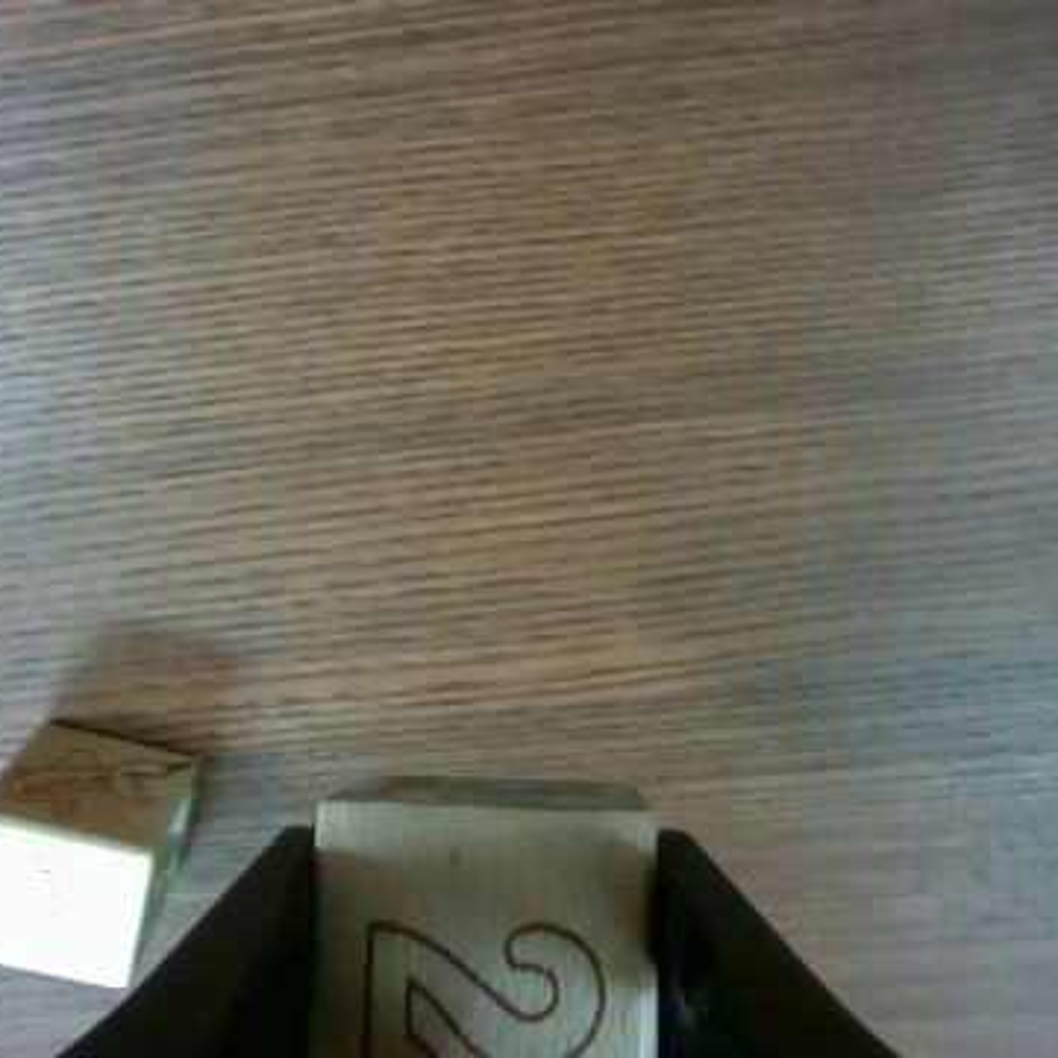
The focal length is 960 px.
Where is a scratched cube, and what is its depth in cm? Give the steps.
Position in the image: (74, 824)
Edges: (38, 971), (97, 735)
Span in pixels = √((97 - 38)² + (971 - 735)²) = 243 px
Physical span ≈ 4.0 cm
Distance = focal length · physical span / span in pixels = 960 · 4.0 / 243 = 15.8 cm
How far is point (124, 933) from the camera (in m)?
0.156
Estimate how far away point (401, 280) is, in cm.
15.3
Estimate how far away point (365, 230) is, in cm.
15.1
